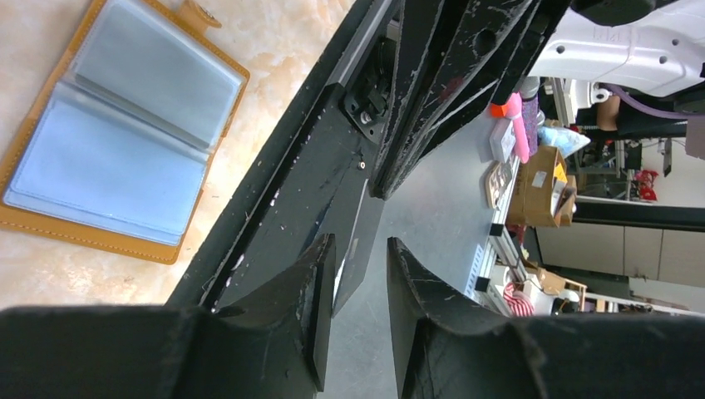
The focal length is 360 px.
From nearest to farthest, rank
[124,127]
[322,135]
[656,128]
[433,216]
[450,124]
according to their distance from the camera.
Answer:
[450,124] < [124,127] < [322,135] < [433,216] < [656,128]

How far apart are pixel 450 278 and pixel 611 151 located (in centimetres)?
548.5

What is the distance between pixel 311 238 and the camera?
357 mm

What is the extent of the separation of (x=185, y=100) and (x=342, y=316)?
0.271m

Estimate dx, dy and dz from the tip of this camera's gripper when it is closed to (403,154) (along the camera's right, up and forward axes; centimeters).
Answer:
(2.0, 4.0, 1.1)

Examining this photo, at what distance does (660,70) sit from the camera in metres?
0.337

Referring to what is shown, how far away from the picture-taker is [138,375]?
30mm

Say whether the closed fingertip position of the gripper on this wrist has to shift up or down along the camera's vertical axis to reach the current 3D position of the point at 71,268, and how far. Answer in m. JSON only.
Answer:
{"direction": "down", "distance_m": 0.021}

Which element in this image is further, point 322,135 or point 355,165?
point 355,165

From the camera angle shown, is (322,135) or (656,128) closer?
(322,135)

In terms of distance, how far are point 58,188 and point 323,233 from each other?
222mm

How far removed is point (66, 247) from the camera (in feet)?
0.675

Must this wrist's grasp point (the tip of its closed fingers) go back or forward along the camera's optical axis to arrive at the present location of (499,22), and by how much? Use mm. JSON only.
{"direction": "back", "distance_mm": 18}

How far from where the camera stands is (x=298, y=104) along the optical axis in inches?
13.65

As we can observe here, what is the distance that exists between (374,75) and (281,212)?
0.196 metres

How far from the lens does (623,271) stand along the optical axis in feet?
13.564

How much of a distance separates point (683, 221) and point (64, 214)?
16.364 ft

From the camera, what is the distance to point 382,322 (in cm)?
46.2

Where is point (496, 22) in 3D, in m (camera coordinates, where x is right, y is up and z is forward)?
(0.051, 0.065, 0.131)

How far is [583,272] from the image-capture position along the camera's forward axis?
14.522ft

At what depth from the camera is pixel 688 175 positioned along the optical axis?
13.621 feet

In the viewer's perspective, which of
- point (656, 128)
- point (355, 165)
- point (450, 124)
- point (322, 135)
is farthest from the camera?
point (656, 128)

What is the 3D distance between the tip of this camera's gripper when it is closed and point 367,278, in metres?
0.293

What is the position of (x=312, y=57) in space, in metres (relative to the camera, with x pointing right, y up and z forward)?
(-0.045, 0.138, 0.349)

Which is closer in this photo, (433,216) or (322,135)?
(322,135)

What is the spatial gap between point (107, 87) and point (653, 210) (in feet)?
16.419

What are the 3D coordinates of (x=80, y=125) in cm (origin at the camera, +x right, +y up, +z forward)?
(-15.8, 4.2, 20.1)
